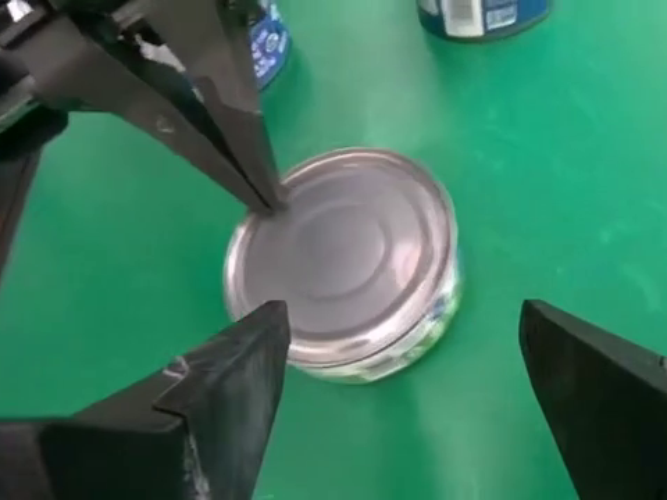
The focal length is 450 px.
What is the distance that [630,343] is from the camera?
0.08 meters

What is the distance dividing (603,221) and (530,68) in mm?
90

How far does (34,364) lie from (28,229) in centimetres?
9.5

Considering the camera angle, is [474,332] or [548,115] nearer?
[474,332]

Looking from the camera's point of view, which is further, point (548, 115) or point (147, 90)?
point (548, 115)

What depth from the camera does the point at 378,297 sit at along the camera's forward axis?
148 mm

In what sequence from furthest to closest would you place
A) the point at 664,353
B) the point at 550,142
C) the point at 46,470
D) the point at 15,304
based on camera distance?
the point at 15,304 > the point at 550,142 > the point at 664,353 > the point at 46,470

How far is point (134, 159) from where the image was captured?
284 mm

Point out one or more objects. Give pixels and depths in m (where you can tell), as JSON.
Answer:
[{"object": "blue-sided tin", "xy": [484, 15]}, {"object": "silver-lidded tin", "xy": [342, 261], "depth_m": 0.159}]

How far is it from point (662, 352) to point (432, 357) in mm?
75

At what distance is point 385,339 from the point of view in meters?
0.14

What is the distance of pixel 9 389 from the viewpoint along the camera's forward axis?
0.23 metres

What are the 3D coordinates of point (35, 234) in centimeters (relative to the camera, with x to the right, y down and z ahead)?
(-17.6, -0.9, 28.1)

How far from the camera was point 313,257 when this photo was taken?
0.539 feet

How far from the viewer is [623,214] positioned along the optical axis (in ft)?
0.53

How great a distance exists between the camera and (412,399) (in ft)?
0.52

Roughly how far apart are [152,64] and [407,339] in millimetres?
134

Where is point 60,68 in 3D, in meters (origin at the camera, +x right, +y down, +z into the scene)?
(-0.085, -0.057, 0.148)
